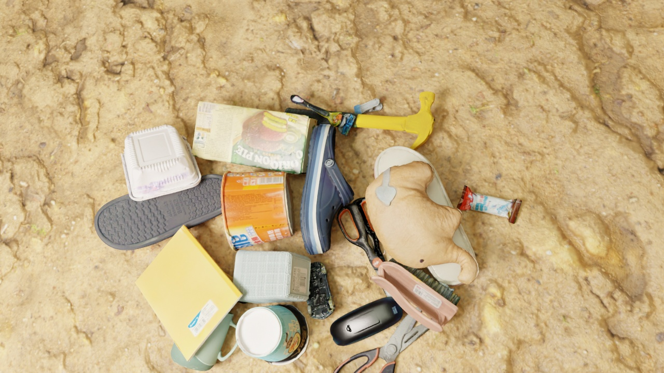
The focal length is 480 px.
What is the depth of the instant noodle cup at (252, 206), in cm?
87.7
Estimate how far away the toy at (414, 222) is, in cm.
78.4
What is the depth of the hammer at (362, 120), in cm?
93.6
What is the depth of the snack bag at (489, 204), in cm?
85.1
